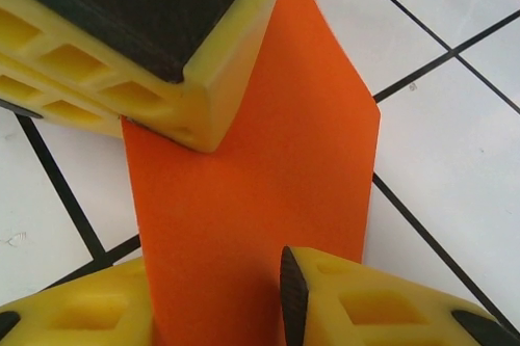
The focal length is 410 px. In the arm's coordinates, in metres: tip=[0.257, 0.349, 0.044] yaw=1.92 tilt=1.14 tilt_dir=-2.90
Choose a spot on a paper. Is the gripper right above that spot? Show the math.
Paper: pixel (258, 178)
Spot straight below the gripper: (234, 271)
Error right in the picture ≈ 0.005 m
Error up in the picture ≈ 0.022 m
Picture right, in the arm's axes = (cos(yaw), sin(yaw)) = (cos(1.92), sin(1.92)) = (-0.342, 0.940)
Picture up, in the arm's axes = (-sin(yaw), cos(yaw)) = (-0.940, -0.342)
Move = error right × picture right + error up × picture up = 0.005 × (-0.342, 0.940) + 0.022 × (-0.940, -0.342) = (-0.022, -0.003) m
Goal = tip + move = (0.257, 0.349) + (-0.022, -0.003) = (0.235, 0.346) m
Length of the move = √((-0.022)² + (-0.003)²) = 0.022 m
Lined up (within 0.02 m)? 0.022 ≥ 0.02, so no
